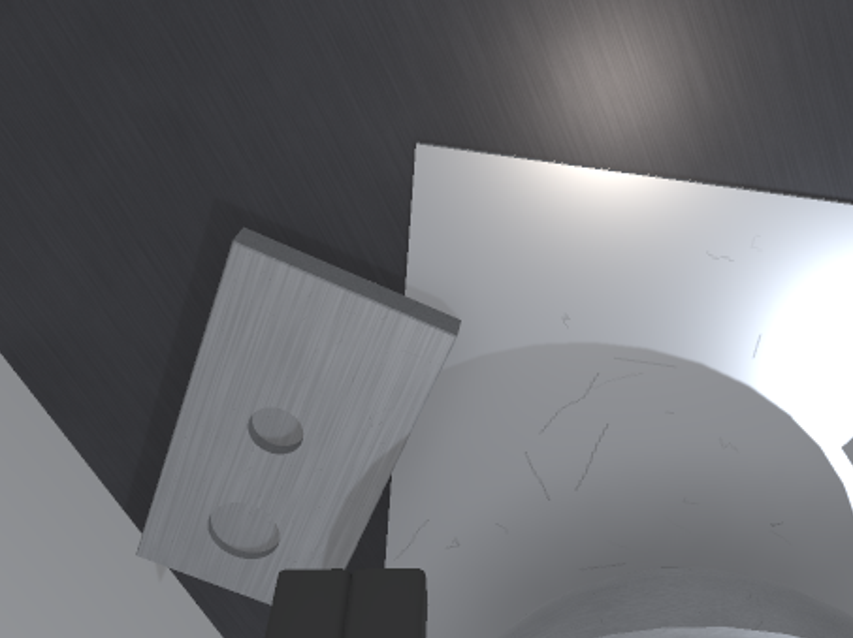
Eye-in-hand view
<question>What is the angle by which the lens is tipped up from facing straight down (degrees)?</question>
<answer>28°</answer>
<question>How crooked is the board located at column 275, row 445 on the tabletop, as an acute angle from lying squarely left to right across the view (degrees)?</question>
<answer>68°</answer>
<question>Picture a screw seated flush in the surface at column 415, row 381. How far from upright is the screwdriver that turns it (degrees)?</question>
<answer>0°</answer>
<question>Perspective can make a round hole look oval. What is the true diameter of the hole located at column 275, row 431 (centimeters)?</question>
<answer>2 centimeters</answer>
